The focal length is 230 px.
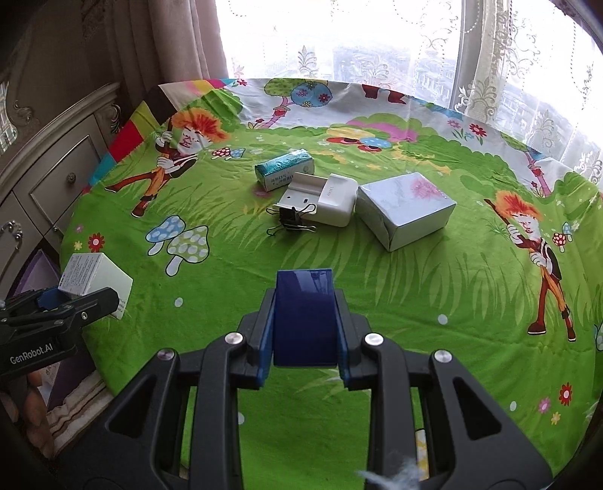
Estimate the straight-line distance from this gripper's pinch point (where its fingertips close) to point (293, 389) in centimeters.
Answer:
7.4

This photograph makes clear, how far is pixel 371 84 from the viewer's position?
46.5cm

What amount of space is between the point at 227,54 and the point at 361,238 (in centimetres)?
62.5

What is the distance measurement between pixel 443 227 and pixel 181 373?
26.7cm

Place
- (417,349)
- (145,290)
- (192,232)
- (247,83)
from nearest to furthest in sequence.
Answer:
(417,349) → (145,290) → (192,232) → (247,83)

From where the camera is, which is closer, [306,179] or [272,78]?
[306,179]

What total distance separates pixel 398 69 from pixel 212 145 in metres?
0.458

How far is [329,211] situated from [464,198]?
20.6 cm

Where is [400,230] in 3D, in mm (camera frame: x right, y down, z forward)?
(83, -3, 190)

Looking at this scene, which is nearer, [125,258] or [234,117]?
[125,258]

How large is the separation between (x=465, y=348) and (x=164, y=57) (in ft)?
2.151

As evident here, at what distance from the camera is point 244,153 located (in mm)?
352

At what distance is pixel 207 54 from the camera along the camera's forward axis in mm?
398

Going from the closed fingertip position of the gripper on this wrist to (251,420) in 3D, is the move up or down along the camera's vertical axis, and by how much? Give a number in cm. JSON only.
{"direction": "down", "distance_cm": 9.3}

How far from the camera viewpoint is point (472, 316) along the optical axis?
0.159 meters

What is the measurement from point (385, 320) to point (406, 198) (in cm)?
11.9

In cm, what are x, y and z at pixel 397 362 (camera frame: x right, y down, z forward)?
(2.9, 4.1, 6.2)

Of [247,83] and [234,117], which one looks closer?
[234,117]

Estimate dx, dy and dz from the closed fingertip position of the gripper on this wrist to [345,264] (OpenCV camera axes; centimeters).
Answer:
(3.5, -0.9, 7.6)

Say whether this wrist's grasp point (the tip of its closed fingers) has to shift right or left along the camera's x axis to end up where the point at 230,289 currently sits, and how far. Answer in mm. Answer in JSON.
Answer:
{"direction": "left", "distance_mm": 67}

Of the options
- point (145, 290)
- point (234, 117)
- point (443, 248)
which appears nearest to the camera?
point (145, 290)

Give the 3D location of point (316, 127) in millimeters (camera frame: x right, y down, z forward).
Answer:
(23, -206, 416)

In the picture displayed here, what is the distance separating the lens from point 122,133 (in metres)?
0.290

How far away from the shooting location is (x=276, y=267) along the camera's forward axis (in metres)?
0.206

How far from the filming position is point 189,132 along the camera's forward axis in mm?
375

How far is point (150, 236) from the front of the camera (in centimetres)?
23.5

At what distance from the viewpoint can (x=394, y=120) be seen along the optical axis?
0.413 metres
